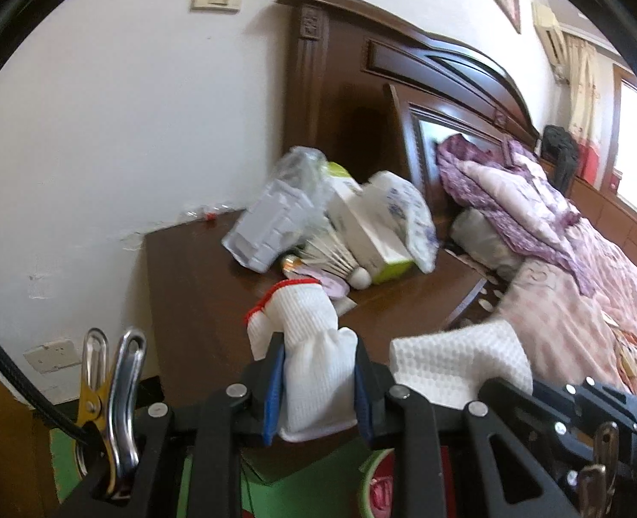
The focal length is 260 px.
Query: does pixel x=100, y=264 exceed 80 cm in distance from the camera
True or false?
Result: false
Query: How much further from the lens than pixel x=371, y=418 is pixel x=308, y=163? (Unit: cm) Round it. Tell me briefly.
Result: Pixel x=308, y=163 sits 29 cm further back.
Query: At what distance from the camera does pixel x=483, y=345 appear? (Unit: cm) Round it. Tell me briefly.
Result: About 10 cm.
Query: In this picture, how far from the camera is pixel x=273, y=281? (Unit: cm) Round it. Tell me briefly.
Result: That's 32 cm.
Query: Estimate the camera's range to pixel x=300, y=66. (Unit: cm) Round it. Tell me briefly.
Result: I'd say 37 cm.
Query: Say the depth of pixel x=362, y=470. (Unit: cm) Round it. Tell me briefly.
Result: It's roughly 35 cm from the lens.
